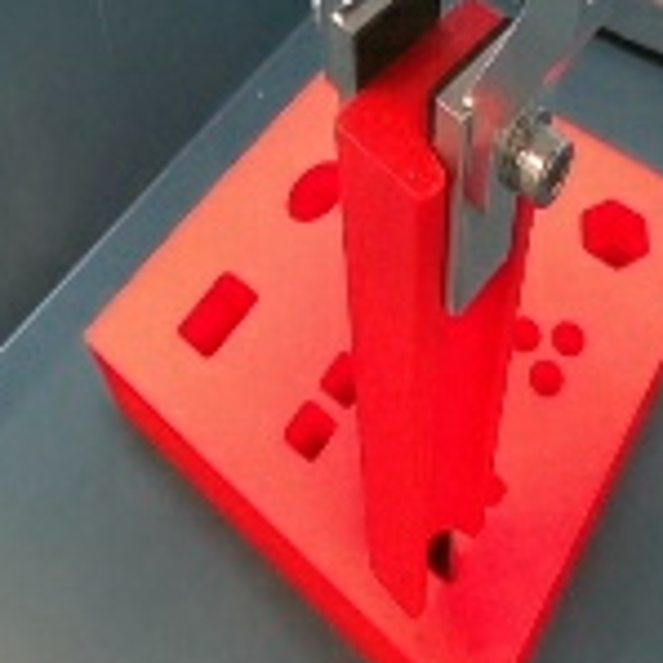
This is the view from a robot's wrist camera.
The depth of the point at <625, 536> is 12.3 in.
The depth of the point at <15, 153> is 15.6 in.
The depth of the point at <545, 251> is 13.1 in.
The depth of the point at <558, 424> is 11.3 in.
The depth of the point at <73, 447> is 14.7 in.
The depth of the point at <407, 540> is 8.3 in.
